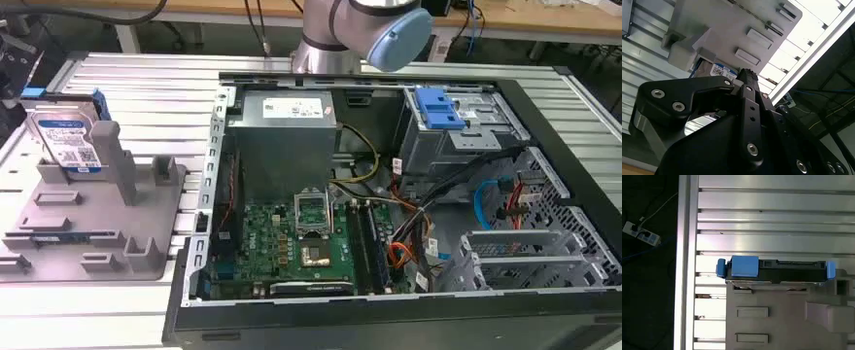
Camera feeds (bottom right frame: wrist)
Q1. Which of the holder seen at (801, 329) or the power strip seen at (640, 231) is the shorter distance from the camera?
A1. Looks like the holder.

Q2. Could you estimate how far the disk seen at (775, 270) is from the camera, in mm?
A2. It's roughly 185 mm from the lens.

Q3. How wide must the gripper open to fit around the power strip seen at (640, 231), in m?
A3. Something like 0.073 m.

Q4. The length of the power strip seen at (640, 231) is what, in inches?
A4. About 9.4 in, I think.

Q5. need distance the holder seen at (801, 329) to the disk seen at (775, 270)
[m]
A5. 0.179 m

